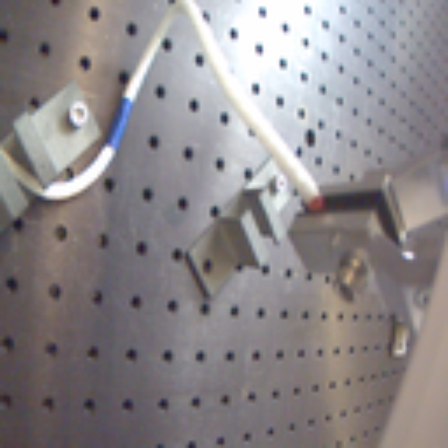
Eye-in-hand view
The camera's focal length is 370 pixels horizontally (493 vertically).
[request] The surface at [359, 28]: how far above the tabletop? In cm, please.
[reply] 0.0 centimetres
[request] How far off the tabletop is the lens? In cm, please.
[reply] 20.4 centimetres
